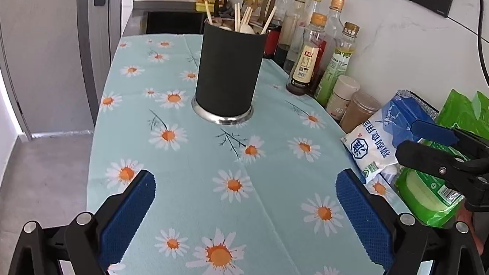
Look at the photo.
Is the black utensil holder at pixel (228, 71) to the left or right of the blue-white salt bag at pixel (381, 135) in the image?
Left.
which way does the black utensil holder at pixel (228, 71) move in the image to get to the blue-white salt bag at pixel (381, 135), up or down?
Down.
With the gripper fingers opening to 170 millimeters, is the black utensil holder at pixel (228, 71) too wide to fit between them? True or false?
False.
